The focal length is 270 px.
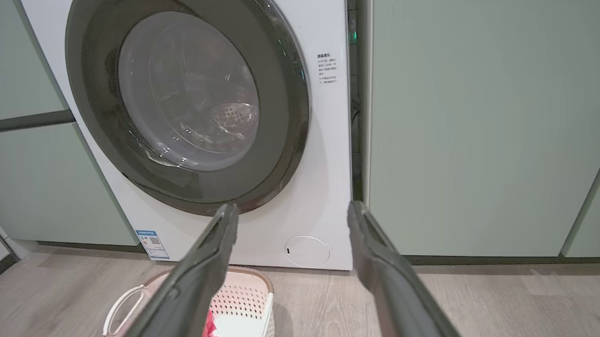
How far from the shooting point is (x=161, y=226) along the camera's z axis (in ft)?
2.33

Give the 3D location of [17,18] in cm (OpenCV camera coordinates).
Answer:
(-56.1, -30.0, 48.1)

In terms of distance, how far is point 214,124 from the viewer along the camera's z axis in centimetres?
56.0

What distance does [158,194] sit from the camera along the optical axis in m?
0.61

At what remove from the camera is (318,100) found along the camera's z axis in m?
0.48

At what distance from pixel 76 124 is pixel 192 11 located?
1.358 ft

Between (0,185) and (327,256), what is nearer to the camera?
(327,256)

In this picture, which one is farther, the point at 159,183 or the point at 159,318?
the point at 159,183

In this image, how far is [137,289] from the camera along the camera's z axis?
1.731ft

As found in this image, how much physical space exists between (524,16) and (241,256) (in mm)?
751

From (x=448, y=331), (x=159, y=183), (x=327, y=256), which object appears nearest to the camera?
(x=448, y=331)

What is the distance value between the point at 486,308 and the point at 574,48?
20.67 inches

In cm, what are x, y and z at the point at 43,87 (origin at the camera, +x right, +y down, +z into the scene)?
(-56.5, -17.8, 55.1)

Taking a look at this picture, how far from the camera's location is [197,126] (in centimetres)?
57.0

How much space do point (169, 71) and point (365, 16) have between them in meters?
0.38

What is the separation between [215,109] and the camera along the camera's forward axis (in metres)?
0.54

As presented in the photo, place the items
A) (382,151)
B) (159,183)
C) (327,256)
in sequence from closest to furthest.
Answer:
(382,151)
(159,183)
(327,256)

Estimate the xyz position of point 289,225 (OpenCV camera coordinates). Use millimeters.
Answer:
(-24, 136, 640)

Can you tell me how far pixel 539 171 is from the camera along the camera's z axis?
497 millimetres

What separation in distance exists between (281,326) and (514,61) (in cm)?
66.9

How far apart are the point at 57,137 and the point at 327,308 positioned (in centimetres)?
77.1

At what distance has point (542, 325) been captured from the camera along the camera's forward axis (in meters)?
0.54

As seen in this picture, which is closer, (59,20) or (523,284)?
(59,20)
